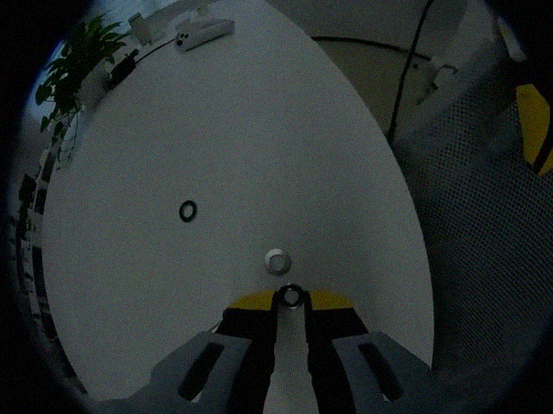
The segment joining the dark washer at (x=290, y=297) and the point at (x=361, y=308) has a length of 0.06 metres.
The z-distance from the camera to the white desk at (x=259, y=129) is 0.16 metres.
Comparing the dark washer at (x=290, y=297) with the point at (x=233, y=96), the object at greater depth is the point at (x=233, y=96).
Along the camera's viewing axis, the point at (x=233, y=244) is 0.13 metres out.
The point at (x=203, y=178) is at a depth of 0.15 metres.
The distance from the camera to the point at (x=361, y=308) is 0.12 metres.
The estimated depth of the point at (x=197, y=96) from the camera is 0.18 metres.
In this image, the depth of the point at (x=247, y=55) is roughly 0.20 metres.
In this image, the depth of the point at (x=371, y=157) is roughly 0.15 metres.
